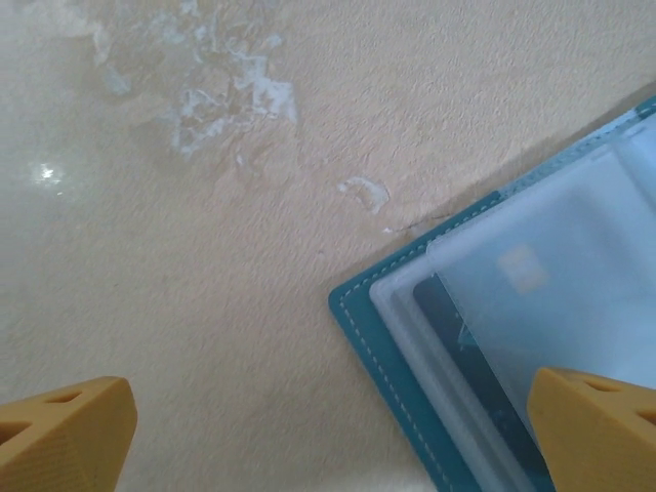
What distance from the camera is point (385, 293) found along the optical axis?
0.11 meters

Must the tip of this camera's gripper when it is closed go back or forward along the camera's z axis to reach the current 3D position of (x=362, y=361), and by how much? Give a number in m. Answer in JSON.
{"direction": "forward", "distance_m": 0.019}

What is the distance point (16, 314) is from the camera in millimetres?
128

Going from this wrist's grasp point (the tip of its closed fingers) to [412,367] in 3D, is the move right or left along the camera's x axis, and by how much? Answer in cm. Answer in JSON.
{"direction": "right", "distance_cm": 2.3}

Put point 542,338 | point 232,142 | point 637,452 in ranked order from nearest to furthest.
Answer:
point 637,452 < point 542,338 < point 232,142

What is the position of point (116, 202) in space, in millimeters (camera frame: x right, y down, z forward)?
(-67, -13, 128)

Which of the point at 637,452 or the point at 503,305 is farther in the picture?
the point at 503,305

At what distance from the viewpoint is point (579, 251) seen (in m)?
0.10

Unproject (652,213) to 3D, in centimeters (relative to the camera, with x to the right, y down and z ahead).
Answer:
(8.7, -0.8, 10.5)

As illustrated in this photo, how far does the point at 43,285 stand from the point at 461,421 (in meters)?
0.13

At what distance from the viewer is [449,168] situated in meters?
0.12

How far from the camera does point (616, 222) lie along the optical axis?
106 millimetres

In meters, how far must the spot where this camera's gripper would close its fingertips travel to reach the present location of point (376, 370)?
0.02

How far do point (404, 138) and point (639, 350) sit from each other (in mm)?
83

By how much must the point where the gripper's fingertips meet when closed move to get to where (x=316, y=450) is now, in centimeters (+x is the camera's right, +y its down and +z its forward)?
(-0.3, 2.6, 2.1)

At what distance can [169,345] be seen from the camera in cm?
12.2

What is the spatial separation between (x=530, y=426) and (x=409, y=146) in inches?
3.29

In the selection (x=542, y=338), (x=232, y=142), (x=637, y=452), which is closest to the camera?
(x=637, y=452)

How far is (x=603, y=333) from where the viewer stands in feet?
0.33

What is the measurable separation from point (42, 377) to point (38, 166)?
0.07 metres

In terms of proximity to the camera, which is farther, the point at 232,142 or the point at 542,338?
the point at 232,142

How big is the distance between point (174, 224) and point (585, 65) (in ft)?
0.44

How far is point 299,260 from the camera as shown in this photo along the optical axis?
0.12 meters

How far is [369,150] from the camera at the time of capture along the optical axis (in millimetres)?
121

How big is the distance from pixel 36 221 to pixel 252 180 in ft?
0.24

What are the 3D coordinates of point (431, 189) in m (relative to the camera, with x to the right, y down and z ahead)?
(0.032, -0.016, 0.118)

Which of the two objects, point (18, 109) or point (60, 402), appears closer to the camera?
point (60, 402)
